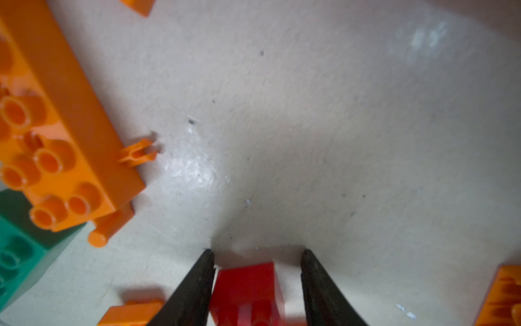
L/R offset to the small red brick @ (x=244, y=291) from the tips in inches? left: 0.2 in
Range to the long orange brick @ (x=64, y=135) in inches? roughly 2.6 in
Test item: indicate whether the long orange brick @ (x=64, y=135) is located left or right of the gripper. left
To aim at the long orange brick @ (x=64, y=135), must I shift up or down in what my camera sees? up
